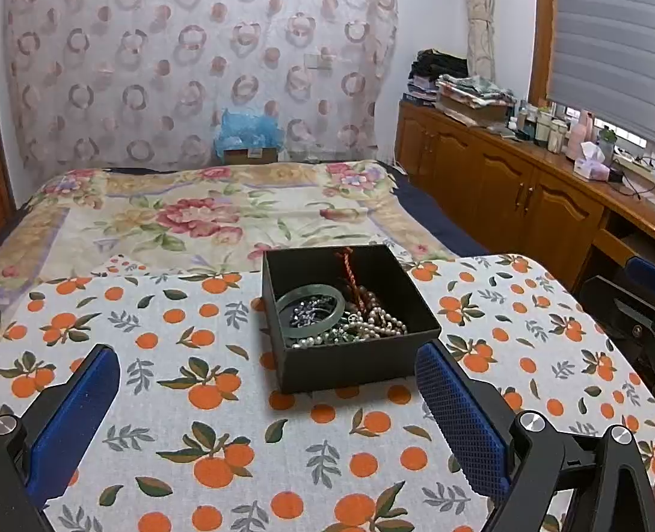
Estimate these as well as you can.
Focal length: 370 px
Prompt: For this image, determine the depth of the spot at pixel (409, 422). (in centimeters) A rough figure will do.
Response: 27

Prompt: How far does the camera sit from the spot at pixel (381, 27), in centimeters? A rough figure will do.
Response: 188

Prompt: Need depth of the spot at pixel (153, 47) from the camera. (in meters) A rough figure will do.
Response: 1.56

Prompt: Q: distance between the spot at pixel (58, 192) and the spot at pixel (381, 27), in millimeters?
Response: 1952

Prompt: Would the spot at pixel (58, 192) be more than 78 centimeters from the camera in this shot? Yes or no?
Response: Yes

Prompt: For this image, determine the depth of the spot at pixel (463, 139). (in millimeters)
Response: 1751

